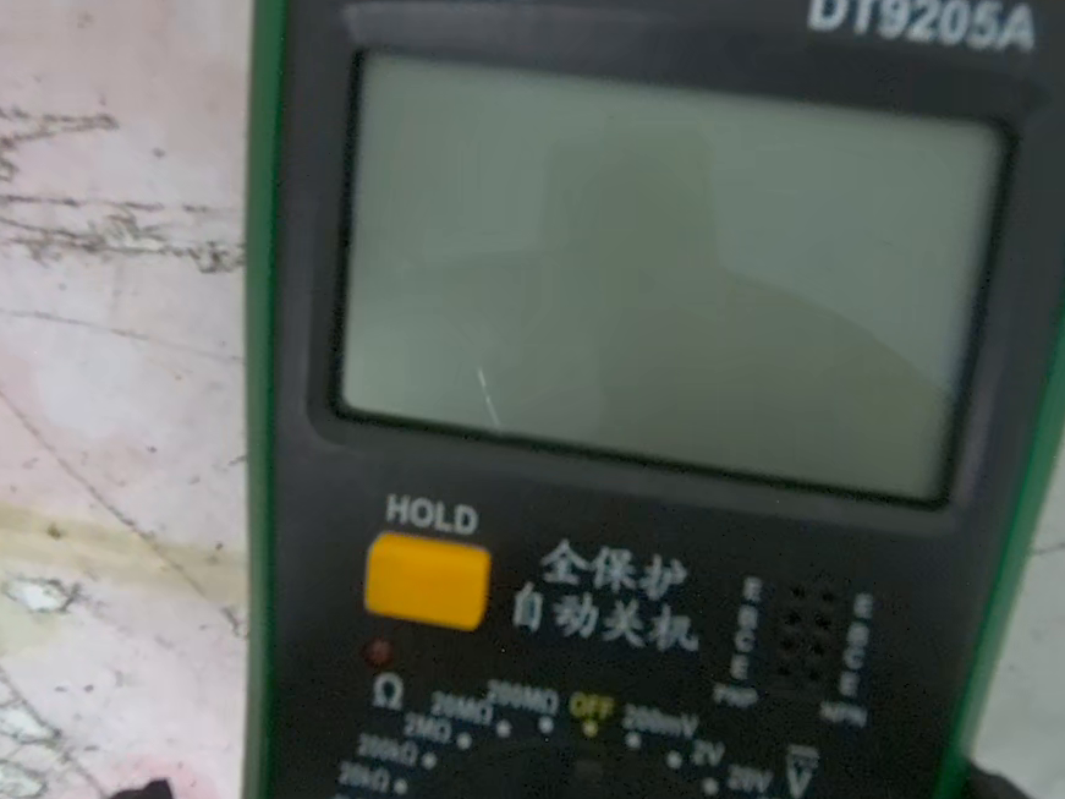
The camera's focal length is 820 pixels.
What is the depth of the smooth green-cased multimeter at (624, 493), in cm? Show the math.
Actual size: about 7.8 cm
Opposite edges: (250, 485), (1039, 502)
Size in the image = sqrt((1039 - 250)^2 + (502 - 485)^2) = 789 px
Depth = focal length * actual size / size in the image = 820 * 7.8 / 789 = 8.1 cm
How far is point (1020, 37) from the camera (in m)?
0.072
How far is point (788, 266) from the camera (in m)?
0.078
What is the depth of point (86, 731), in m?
0.122
